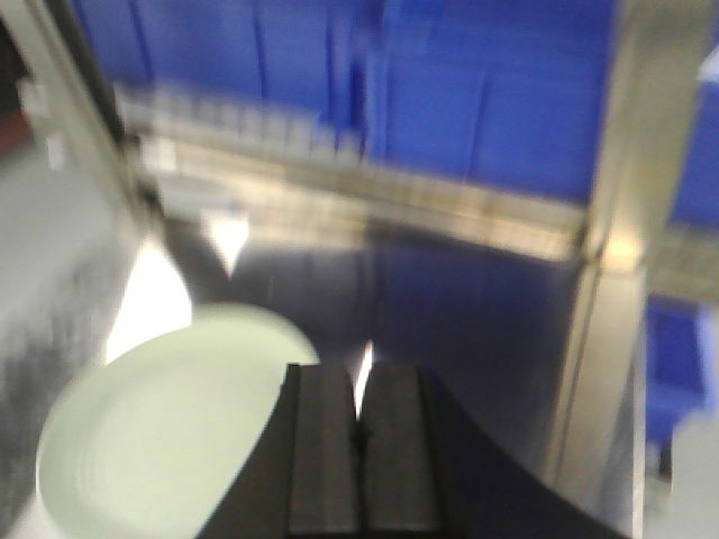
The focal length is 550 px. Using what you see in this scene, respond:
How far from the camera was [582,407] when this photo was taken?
0.440 metres

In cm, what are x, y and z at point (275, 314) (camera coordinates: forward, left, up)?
(55.4, 8.3, -6.5)

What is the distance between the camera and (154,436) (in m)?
0.464

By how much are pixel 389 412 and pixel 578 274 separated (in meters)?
0.497

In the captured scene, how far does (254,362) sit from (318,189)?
0.795ft

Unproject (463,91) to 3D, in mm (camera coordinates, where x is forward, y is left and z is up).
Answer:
(557, -104, 159)

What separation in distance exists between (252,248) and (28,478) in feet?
0.991

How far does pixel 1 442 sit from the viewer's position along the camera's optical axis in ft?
1.583

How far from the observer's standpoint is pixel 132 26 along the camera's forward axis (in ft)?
2.439

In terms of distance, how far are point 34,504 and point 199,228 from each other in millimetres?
338

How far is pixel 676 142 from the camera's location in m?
0.444

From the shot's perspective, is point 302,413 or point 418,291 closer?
point 302,413

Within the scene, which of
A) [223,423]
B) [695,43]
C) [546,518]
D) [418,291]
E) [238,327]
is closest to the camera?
[546,518]

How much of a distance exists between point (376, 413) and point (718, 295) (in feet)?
1.991

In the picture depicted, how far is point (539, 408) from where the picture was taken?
0.445 m

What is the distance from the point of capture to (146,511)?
418mm

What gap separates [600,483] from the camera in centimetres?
39.5

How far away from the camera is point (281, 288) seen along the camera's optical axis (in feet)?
1.919

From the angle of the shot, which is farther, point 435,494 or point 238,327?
point 238,327

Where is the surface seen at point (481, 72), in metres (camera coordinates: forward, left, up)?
(0.530, -0.116, 0.169)

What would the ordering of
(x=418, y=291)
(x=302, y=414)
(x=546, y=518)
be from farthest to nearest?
(x=418, y=291), (x=302, y=414), (x=546, y=518)

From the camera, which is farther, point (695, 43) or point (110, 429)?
point (110, 429)

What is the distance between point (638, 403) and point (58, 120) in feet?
2.197
